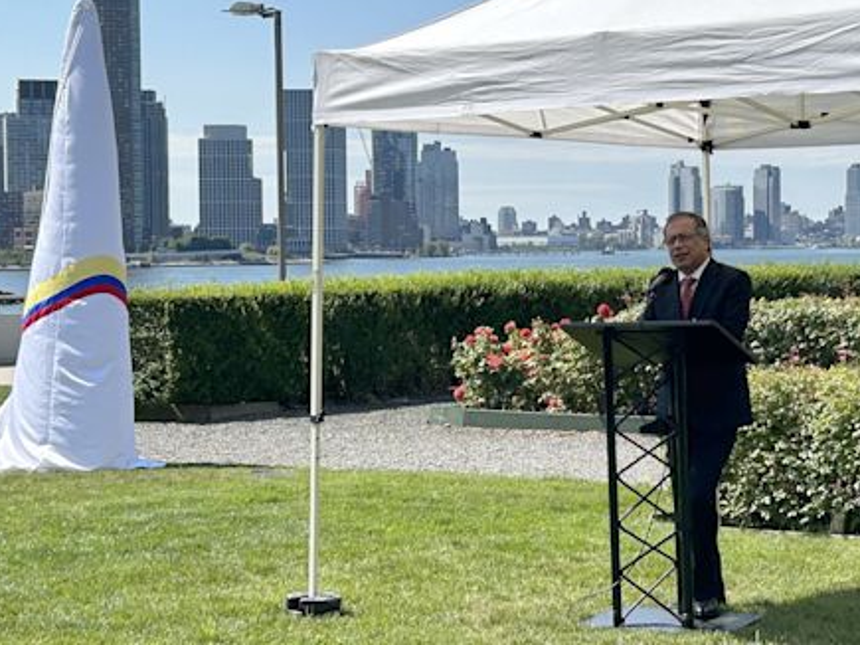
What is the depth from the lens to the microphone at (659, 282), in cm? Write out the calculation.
Edges: (673, 269), (645, 299)
Actual span parallel to the image plane ≈ 18.4 cm
Span in the image = √((673 − 645)² + (299 − 269)²) = 41 px
Focal length ≈ 1610 px
Depth = focal length × actual span ÷ span in the image = 1610 × 18.4 ÷ 41 = 722.5 cm
